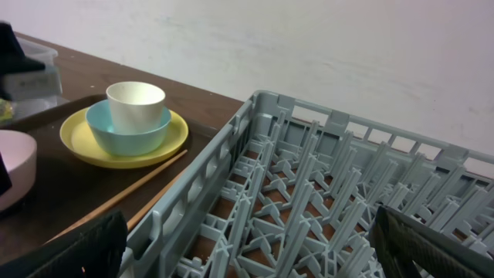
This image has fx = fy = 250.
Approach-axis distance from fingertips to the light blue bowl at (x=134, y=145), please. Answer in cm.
Still 24 cm.
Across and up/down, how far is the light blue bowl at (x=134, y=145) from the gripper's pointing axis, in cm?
The gripper should go 16 cm left and 8 cm down.
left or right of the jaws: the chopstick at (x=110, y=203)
Left.
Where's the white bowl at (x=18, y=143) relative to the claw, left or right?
left
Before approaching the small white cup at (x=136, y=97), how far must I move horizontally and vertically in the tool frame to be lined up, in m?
The in-plane displacement from the gripper axis to the small white cup at (x=136, y=97) amounts to 0.16 m left and 0.03 m down.
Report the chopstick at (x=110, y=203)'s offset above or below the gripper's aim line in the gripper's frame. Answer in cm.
In gripper coordinates, the vertical correction needed to align with the chopstick at (x=110, y=203) is 12 cm down.
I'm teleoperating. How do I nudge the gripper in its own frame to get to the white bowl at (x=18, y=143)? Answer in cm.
In the tool frame, the offset from the fingertips to the white bowl at (x=18, y=143) is 26 cm left, 5 cm down and 19 cm forward.
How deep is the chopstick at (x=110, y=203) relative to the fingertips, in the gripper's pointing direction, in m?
0.16 m ahead.
